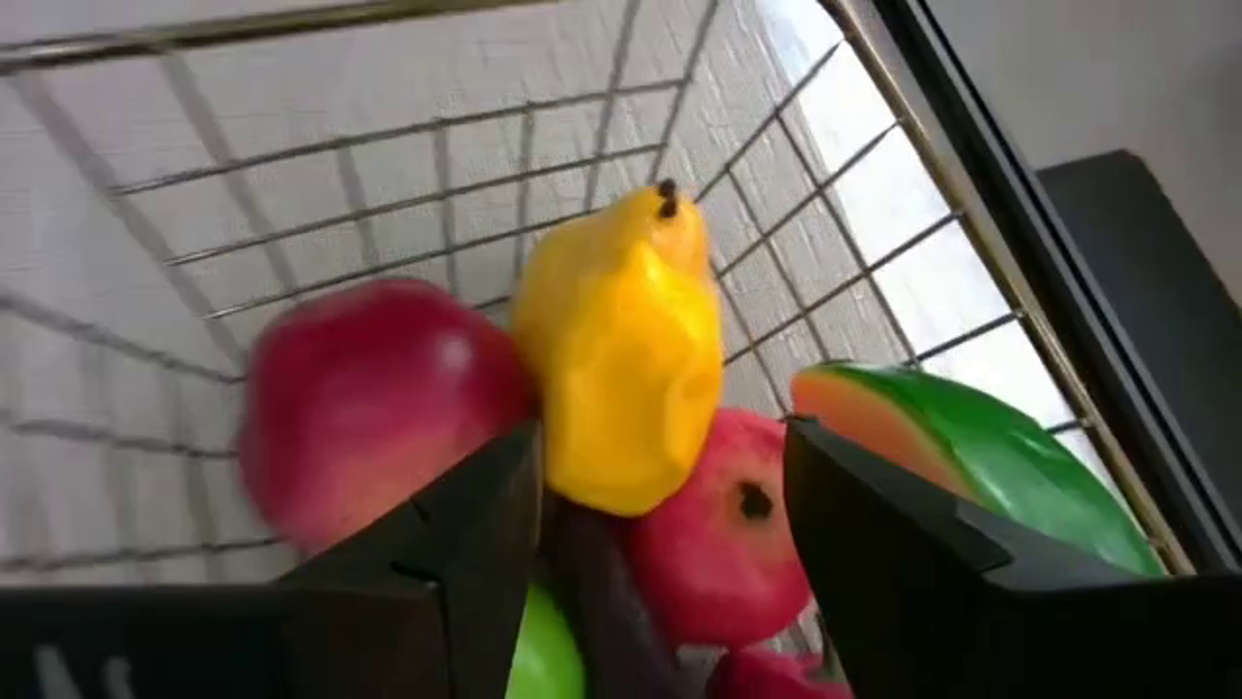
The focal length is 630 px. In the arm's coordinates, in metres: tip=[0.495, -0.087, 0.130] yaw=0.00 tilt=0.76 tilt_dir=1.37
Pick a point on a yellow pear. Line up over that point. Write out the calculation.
Yellow pear: pixel (625, 350)
Where the gripper would land: (625, 491)
Gap right in the image: about -0.004 m
Gap up in the image: about 0.028 m
Image right, in the arm's axes = (cos(yaw), sin(yaw)) = (cos(0.00), sin(0.00)) = (1.000, 0.000)
Image up, in the arm's axes = (-sin(yaw), cos(yaw)) = (0.000, 1.000)
Move = gap right * image right + gap up * image up = -0.004 * (1.000, 0.000) + 0.028 * (0.000, 1.000) = (-0.004, 0.028) m
New position = tip + move = (0.495, -0.087) + (-0.004, 0.028) = (0.491, -0.059) m
Distance to move = sqrt((-0.004)^2 + 0.028^2) = 0.028 m
Lined up already (within 0.02 m)? 0.028 >= 0.02, so no
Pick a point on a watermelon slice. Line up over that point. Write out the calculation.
Watermelon slice: pixel (973, 476)
Where the gripper would land: (625, 491)
Gap right in the image: about 0.063 m
Gap up in the image: about 0.000 m
Image right, in the arm's axes = (cos(yaw), sin(yaw)) = (cos(0.00), sin(0.00)) = (1.000, 0.000)
Image up, in the arm's axes = (-sin(yaw), cos(yaw)) = (0.000, 1.000)
Move = gap right * image right + gap up * image up = 0.063 * (1.000, 0.000) + 0.000 * (0.000, 1.000) = (0.063, 0.000) m
New position = tip + move = (0.495, -0.087) + (0.063, 0.000) = (0.558, -0.087) m
Distance to move = sqrt(0.063^2 + 0.000^2) = 0.063 m
Lined up already (within 0.02 m)? 0.063 >= 0.02, so no
